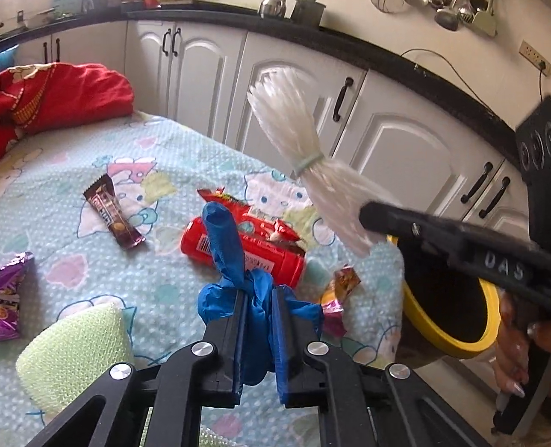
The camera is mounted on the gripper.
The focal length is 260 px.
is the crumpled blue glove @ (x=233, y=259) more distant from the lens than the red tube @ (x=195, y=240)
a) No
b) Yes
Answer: a) No
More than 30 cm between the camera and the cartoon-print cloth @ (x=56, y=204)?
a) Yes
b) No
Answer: b) No
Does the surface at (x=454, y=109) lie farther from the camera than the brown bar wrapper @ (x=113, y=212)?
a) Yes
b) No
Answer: a) Yes
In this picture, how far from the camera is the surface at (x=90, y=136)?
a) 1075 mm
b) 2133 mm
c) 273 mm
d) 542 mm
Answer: c) 273 mm
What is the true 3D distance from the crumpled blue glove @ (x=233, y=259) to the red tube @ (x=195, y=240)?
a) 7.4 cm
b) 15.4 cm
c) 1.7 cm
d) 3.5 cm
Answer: a) 7.4 cm
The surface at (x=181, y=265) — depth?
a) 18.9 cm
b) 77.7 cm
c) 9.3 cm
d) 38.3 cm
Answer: a) 18.9 cm
